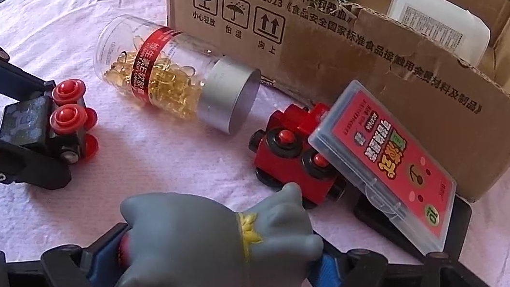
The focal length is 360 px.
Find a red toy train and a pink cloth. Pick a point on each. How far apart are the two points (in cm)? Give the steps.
Red toy train: at (286, 146), depth ≈ 16.9 cm
Pink cloth: at (141, 180), depth ≈ 18.5 cm
Gap across the image ≈ 7.4 cm
Depth gap = 18.5 - 16.9 = 1.6 cm
Straight-line distance = √(gap across the image² + depth gap²) = √(7.4² + 1.6²) = 7.6 cm
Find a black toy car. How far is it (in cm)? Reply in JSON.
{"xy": [55, 122], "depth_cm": 16.4}
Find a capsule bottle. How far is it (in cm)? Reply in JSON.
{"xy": [175, 76], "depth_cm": 18.5}
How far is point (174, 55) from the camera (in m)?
0.184
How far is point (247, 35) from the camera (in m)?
0.218
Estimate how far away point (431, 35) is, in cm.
22.8
